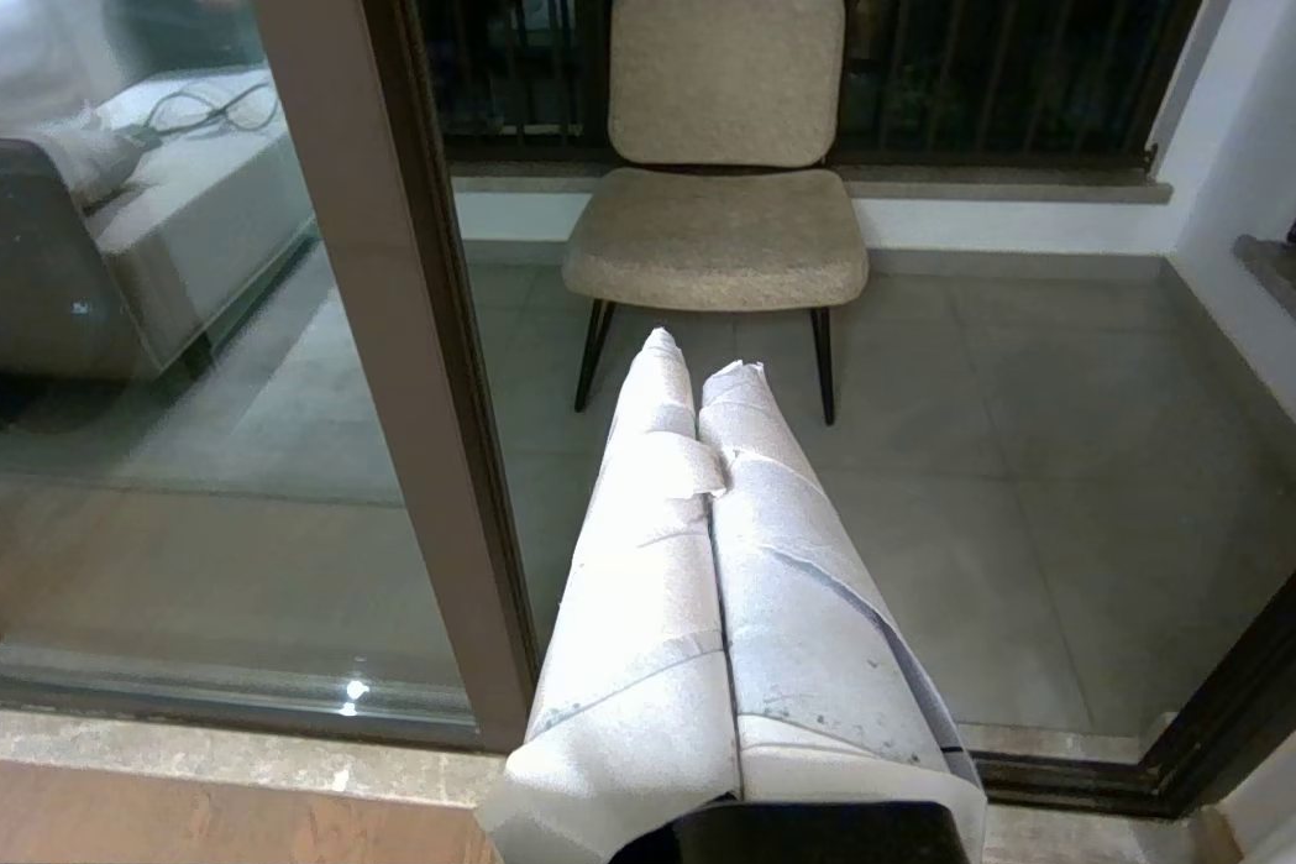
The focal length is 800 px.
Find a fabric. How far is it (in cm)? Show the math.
Location: (687, 242)
Endpoints: (571, 238), (863, 242)
Span in the image = √((863 - 571)² + (242 - 238)²) = 292 px
True span ≈ 63.3 cm
Depth = focal length × true span / span in the image = 800 × 63.3 / 292 = 173.4 cm
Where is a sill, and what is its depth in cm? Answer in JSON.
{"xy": [890, 183], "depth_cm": 218.9}
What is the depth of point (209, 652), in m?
1.186
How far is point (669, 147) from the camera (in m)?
2.030
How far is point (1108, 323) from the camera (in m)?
2.062
